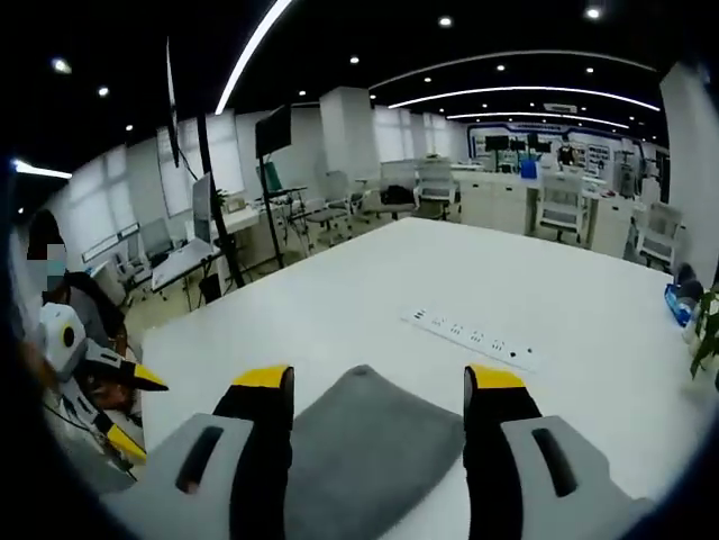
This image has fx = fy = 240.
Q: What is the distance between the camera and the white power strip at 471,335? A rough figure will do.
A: The distance from the camera to the white power strip at 471,335 is 0.39 m.
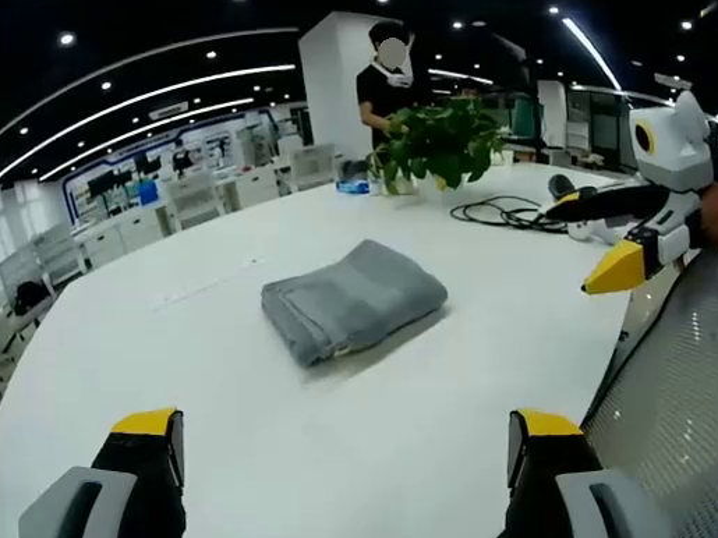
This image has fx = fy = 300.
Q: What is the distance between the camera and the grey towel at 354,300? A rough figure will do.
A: The distance from the camera to the grey towel at 354,300 is 0.35 m.
